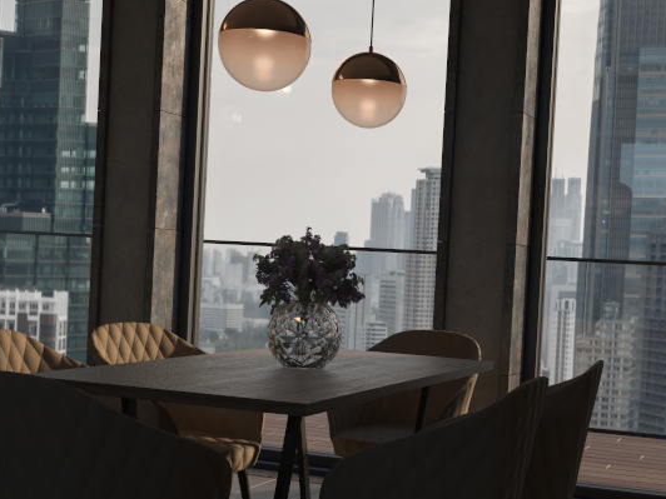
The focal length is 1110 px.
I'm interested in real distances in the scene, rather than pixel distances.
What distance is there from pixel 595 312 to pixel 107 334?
2.40m

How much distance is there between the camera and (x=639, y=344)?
16.5ft

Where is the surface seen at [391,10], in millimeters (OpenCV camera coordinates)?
(296, -1196, 5596)

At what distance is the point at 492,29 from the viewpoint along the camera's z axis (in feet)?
16.7

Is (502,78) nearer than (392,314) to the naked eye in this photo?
Yes

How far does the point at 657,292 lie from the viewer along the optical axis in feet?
16.4

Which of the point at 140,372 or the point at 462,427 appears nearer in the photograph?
the point at 462,427

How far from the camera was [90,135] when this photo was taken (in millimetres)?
6318

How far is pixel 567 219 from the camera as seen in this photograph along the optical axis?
17.0ft

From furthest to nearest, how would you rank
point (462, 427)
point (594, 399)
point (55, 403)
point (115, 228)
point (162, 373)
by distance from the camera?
1. point (115, 228)
2. point (594, 399)
3. point (162, 373)
4. point (462, 427)
5. point (55, 403)

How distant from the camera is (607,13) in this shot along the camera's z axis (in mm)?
5144

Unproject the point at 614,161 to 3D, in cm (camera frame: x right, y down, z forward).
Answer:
(132, -41, 511)

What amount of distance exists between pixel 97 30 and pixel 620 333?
333 cm

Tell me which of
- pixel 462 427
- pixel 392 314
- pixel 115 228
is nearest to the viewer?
pixel 462 427

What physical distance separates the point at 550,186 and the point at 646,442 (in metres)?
1.29

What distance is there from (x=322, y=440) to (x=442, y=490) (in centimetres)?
332

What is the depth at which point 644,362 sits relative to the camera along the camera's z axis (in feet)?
16.4

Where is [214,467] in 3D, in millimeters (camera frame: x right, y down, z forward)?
(-247, 457, 2332)

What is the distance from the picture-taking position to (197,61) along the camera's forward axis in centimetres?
600

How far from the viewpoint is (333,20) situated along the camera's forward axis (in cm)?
573

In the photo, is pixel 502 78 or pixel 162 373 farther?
pixel 502 78

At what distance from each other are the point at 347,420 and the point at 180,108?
246cm

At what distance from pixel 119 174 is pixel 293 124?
95 centimetres
